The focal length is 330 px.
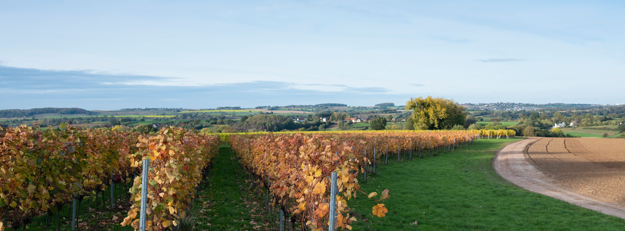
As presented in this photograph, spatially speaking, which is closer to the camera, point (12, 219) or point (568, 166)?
point (12, 219)

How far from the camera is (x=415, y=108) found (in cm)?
5909

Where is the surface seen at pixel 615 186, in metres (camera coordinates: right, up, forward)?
(12.36, -2.88, 13.46)

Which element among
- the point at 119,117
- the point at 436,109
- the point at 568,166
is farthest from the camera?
the point at 119,117

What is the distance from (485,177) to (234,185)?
12.5 m

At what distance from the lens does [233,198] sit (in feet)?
36.0

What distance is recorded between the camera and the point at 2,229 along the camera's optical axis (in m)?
4.78

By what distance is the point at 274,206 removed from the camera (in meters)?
7.70

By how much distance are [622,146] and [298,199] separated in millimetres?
42793

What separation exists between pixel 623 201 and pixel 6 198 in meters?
15.9

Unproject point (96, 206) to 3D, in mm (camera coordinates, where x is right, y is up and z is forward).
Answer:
(-4862, -2053, 7406)

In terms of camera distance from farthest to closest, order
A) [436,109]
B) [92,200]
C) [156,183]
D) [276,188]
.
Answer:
[436,109]
[92,200]
[276,188]
[156,183]

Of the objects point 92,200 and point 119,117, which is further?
point 119,117

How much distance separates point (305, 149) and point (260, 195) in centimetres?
565

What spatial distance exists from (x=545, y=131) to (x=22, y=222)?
93790 mm

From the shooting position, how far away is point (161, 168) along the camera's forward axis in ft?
16.4

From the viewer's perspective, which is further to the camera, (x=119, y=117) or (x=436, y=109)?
(x=119, y=117)

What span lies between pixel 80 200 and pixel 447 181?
47.1 ft

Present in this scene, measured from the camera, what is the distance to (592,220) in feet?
27.8

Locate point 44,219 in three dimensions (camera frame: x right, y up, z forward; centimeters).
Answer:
(-591, -229, 726)

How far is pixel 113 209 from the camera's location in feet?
28.2

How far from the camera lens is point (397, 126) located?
69.8 m

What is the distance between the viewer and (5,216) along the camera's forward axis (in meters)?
6.16
